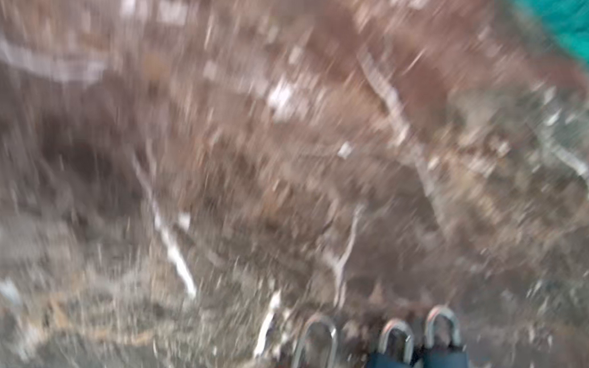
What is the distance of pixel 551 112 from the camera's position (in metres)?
0.518

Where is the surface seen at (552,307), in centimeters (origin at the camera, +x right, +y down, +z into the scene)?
(23.8, 11.5, 45.6)

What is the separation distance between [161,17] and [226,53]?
0.156ft

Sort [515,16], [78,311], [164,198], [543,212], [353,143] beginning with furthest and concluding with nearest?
1. [515,16]
2. [543,212]
3. [353,143]
4. [164,198]
5. [78,311]

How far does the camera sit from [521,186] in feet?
1.500

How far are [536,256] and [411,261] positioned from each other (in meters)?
0.179

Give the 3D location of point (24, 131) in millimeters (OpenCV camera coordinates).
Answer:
(-137, -26, 169)

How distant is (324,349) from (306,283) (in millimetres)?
43

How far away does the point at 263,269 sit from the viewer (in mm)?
249

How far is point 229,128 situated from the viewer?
24.9 cm

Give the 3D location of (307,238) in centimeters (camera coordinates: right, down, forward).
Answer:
(0.6, 3.5, 27.6)

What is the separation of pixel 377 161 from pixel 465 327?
0.153 m

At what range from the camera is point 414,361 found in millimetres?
319

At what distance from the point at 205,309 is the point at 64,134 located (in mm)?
123

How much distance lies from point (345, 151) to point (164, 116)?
14.5 centimetres

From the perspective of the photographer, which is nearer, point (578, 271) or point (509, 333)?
point (509, 333)

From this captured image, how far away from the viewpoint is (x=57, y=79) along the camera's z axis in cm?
18.3

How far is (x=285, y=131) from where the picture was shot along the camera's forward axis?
27.8 cm

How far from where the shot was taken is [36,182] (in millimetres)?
169

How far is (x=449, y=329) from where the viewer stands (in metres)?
0.353

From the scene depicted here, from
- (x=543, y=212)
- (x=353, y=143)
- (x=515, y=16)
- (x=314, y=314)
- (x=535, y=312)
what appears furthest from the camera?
(x=515, y=16)

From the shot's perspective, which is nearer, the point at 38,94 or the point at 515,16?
the point at 38,94

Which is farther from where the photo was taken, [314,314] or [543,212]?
[543,212]
